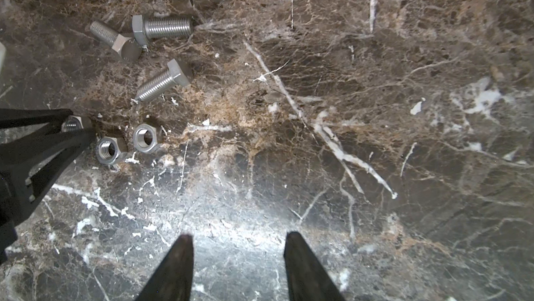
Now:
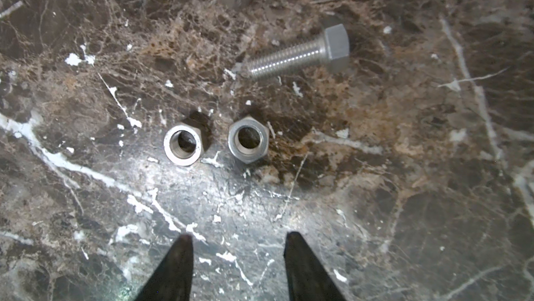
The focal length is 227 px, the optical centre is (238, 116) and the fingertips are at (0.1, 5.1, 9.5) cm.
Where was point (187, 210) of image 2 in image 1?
[120, 198]
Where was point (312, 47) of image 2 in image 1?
[166, 75]
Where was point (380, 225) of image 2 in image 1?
[243, 179]
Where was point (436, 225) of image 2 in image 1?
[277, 170]
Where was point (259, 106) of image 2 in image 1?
[154, 117]
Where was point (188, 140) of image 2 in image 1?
[113, 148]
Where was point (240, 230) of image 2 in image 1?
[156, 205]
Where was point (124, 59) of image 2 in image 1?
[73, 106]
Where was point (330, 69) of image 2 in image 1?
[187, 85]
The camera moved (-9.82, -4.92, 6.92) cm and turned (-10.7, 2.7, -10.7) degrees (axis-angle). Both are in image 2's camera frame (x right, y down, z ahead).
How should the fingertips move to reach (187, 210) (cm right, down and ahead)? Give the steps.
Same point in image 1: (120, 198)
Lens distortion: small
Without the rotation = (120, 198) rotated by (10.7, -2.7, 10.7) degrees = (102, 131)
Disparity in x = 102 - 187 = -85 px
Pixels from centre = 102 - 238 = -136 px
Depth = (focal length * move right - pixels from centre * move ahead) / disparity = (227 * (-9.82) - (-136) * 6.92) / (-85) = (-2229.14 - (-941.12)) / (-85) = -1288.02 / (-85) = 15.2 cm
Right of the camera: about -3.5 cm
Down from the camera: about 5.8 cm
From the fingertips = (right, down, depth) - fingertips = (-3.5, 5.8, 15.2) - (0.1, 5.1, 9.5) = (-3.6, 0.7, 5.7) cm
Would the fingertips close on that exact spot? no
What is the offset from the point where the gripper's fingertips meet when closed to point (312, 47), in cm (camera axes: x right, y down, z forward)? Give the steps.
Same point in image 1: (166, 75)
Lens distortion: small
Without the rotation = (166, 75) rotated by (10.7, -2.7, 10.7) degrees = (163, 13)
Disparity in x = 163 - 312 = -149 px
Pixels from centre = 163 - 238 = -75 px
Depth = (focal length * move right - pixels from centre * move ahead) / disparity = (227 * (-9.82) - (-75) * 6.92) / (-149) = (-2229.14 - (-519)) / (-149) = -1710.14 / (-149) = 11.5 cm
Right of the camera: about 3.7 cm
Down from the camera: about -3.3 cm
From the fingertips = (right, down, depth) - fingertips = (3.7, -3.3, 11.5) - (0.1, 5.1, 9.5) = (3.6, -8.4, 2.0) cm
Would the fingertips close on that exact spot? no
